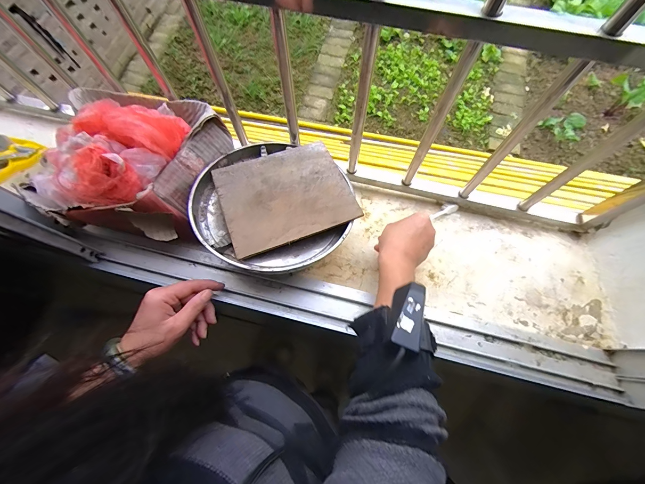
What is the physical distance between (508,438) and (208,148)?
5.038 feet

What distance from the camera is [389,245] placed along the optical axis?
1.326ft

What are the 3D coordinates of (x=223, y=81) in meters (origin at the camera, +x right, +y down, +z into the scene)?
(-0.147, -0.238, 0.453)

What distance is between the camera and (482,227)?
55.5cm

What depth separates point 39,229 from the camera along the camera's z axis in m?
0.368

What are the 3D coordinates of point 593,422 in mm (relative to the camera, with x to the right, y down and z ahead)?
(1059, 708, 1197)

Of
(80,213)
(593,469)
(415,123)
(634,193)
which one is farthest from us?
(415,123)

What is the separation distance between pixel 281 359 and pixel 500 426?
3.120 ft

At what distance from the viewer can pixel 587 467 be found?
3.846 ft

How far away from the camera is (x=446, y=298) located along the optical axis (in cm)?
48.1

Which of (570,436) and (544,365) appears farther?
(570,436)

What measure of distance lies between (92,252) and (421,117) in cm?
267.0

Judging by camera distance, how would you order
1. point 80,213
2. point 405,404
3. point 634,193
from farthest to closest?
point 634,193, point 80,213, point 405,404

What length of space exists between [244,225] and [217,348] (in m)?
1.089

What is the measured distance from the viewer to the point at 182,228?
0.450 meters

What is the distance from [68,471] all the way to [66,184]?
13.88 inches

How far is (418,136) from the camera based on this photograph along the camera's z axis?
8.480 ft

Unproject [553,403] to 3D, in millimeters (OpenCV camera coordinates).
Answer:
(940, 655, 1242)

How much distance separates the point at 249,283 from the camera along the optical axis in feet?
1.525

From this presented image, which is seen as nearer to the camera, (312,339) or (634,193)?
(634,193)

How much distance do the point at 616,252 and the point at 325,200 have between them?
46.5 centimetres

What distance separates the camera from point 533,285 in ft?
1.623

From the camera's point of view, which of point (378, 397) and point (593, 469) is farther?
point (593, 469)
